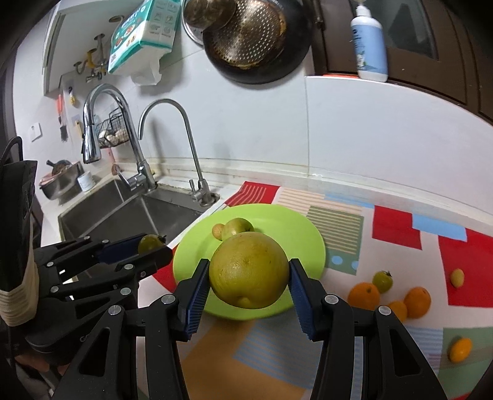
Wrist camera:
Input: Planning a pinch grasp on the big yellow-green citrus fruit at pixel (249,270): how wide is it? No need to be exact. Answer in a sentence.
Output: The big yellow-green citrus fruit at pixel (249,270) measures 2 inches across.
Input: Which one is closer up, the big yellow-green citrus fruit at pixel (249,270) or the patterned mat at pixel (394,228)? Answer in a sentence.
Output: Between the big yellow-green citrus fruit at pixel (249,270) and the patterned mat at pixel (394,228), the one closer to the camera is the big yellow-green citrus fruit.
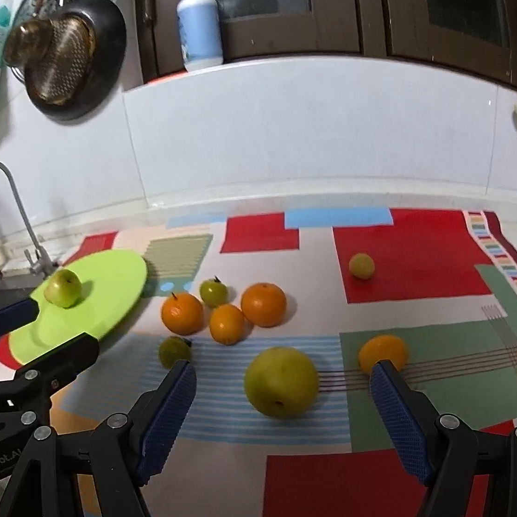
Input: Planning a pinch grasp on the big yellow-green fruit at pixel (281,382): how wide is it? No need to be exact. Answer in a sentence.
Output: The big yellow-green fruit at pixel (281,382) measures 2 inches across.
